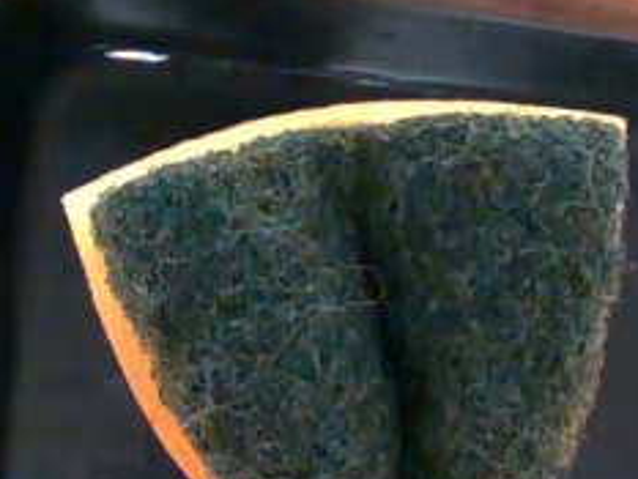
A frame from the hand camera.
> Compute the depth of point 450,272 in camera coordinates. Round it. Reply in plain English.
The distance between the lens and point 450,272 is 9 cm.
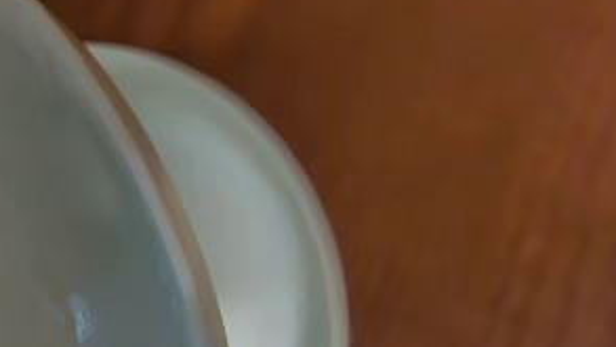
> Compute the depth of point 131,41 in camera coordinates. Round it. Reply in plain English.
The distance between the lens and point 131,41 is 24 cm.
